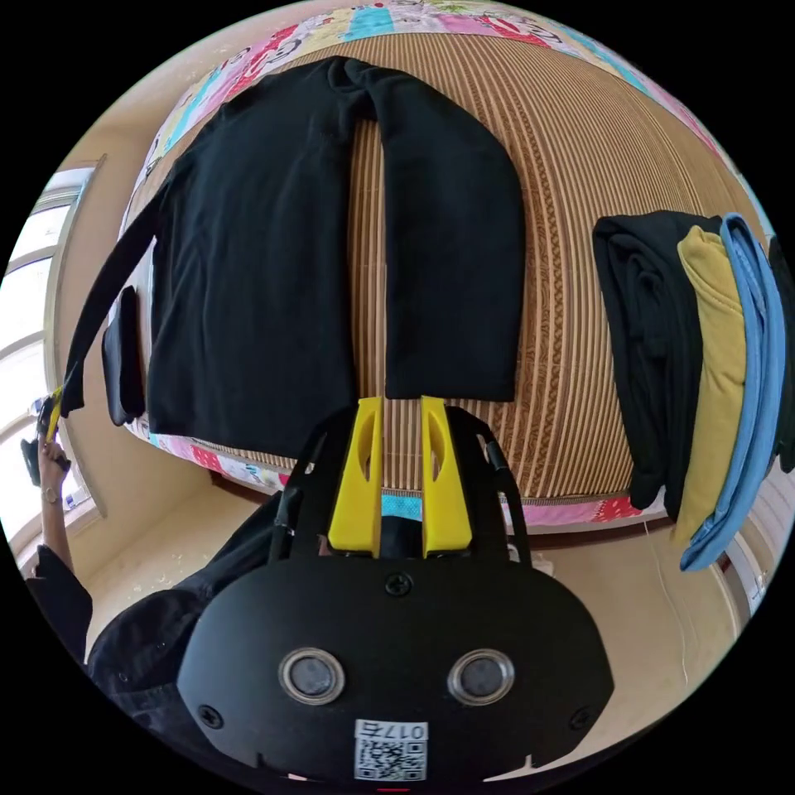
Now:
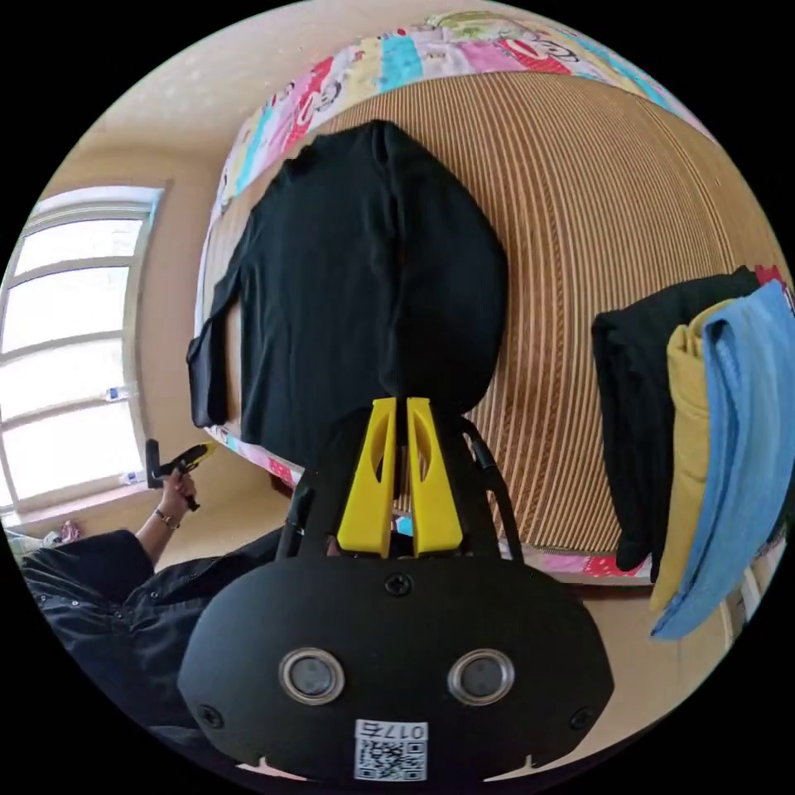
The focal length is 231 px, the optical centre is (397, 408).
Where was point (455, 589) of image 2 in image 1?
on the gripper
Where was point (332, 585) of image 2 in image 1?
on the gripper
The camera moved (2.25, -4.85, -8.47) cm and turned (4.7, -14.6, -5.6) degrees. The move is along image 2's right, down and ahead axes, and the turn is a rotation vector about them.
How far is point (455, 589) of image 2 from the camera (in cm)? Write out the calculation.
In image 1: it moves with the camera, so can't triangulate
Estimated depth ≈ 4.3 cm
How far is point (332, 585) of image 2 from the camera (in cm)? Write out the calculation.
In image 1: it moves with the camera, so can't triangulate
Estimated depth ≈ 4.4 cm
